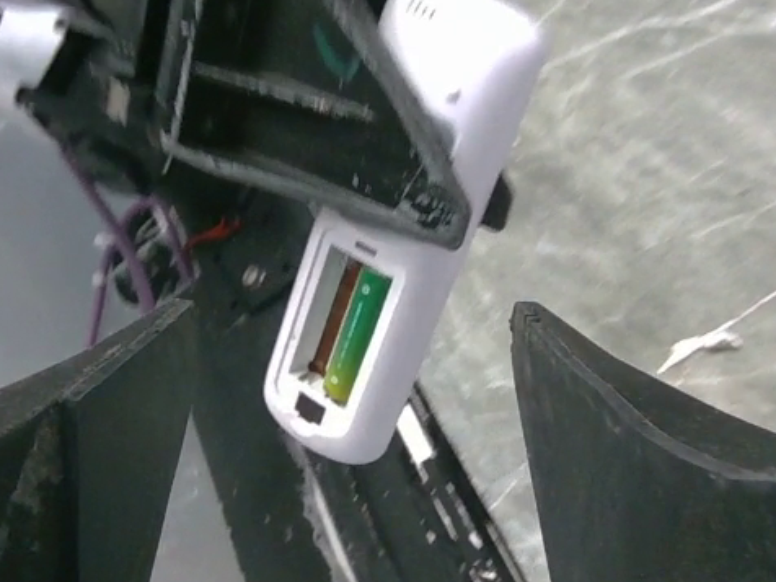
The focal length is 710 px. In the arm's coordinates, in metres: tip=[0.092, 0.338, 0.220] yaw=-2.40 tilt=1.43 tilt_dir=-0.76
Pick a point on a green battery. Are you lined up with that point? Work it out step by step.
Green battery: pixel (372, 284)
Where the gripper would land if lowered vertically: (577, 489)
Gap right in the image ≈ -0.014 m
Gap up in the image ≈ 0.026 m
Image right, in the arm's axes = (cos(yaw), sin(yaw)) = (cos(-2.40), sin(-2.40)) = (-0.737, -0.675)
Image up, in the arm's axes = (-sin(yaw), cos(yaw)) = (0.675, -0.737)
Move = gap right × image right + gap up × image up = -0.014 × (-0.737, -0.675) + 0.026 × (0.675, -0.737) = (0.028, -0.010) m
Target = tip + move = (0.092, 0.338) + (0.028, -0.010) = (0.120, 0.328) m
Distance to move = √(0.028² + (-0.010)²) = 0.030 m
Lined up (within 0.02 m)? 0.030 ≥ 0.02, so no
